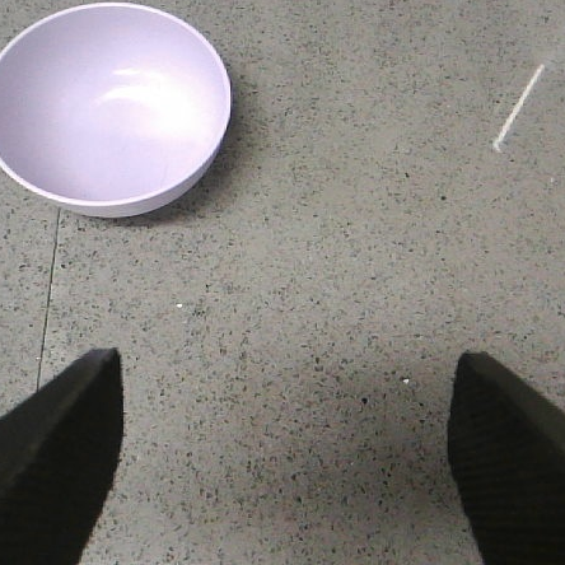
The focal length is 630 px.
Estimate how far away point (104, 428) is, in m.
0.105
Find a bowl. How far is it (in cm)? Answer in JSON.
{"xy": [104, 103], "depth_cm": 39.7}
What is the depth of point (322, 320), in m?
0.362
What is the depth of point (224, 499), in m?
0.320
